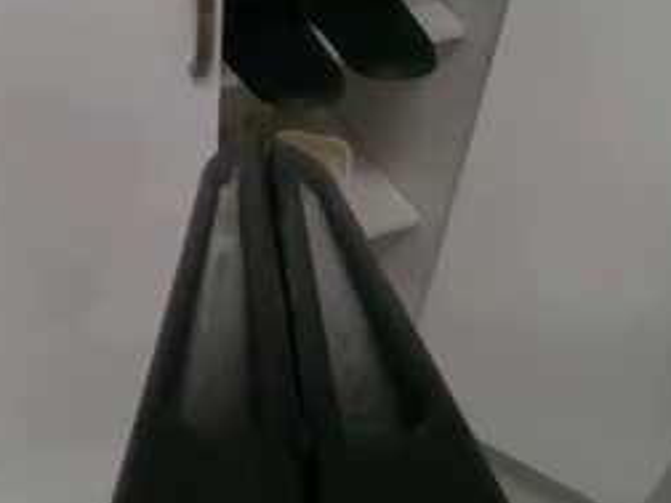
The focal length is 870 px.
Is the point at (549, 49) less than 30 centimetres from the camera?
nope
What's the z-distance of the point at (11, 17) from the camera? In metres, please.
About 0.442 metres from the camera.
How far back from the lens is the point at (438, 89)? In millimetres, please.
Roughly 782 millimetres.
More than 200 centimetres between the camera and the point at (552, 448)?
nope
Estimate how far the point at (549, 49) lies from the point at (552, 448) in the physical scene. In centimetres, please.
That's roughly 41.6 centimetres.
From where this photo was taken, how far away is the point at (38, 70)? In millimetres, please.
471 millimetres or so.
